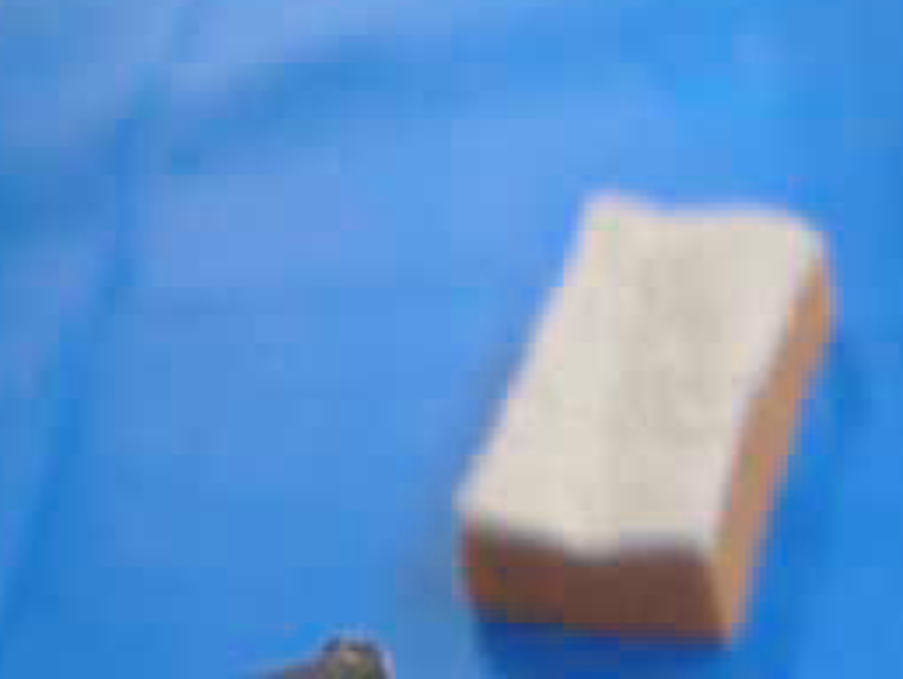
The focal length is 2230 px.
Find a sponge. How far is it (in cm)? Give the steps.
Location: (621, 484)
Edges: (517, 377), (785, 457)
Size in the image = √((785 − 517)² + (457 − 377)²) = 280 px
True size ≈ 6.1 cm
Distance = focal length × true size ÷ size in the image = 2230 × 6.1 ÷ 280 = 48.6 cm
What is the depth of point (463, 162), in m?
0.59
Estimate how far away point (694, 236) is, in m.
0.51
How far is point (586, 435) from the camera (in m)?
0.47
